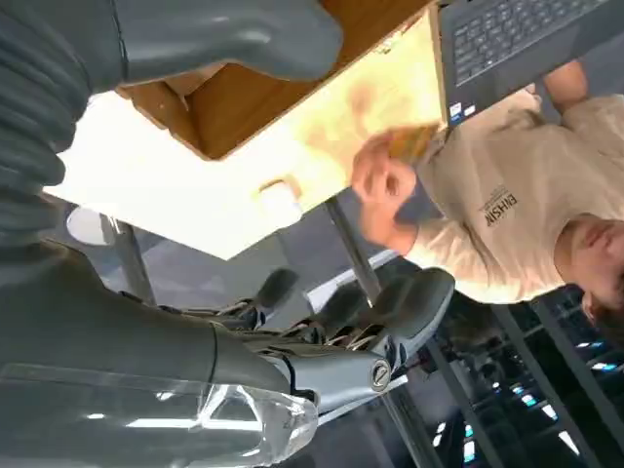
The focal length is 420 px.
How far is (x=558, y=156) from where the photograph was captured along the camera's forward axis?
0.793 metres

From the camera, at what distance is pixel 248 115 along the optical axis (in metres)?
0.272

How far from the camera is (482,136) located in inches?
33.64

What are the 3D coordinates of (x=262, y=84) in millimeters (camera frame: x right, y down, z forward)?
(-31, -95, 272)

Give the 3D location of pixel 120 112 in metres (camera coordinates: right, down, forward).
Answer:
(-0.168, -0.107, 0.384)

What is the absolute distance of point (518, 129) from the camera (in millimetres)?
841

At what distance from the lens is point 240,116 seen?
0.276 meters

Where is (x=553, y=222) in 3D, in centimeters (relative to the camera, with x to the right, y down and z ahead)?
(45.5, -2.1, 75.9)

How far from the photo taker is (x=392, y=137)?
60.3cm

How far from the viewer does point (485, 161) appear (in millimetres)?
838

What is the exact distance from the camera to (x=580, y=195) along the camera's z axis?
761mm

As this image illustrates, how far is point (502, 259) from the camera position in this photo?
2.556 feet
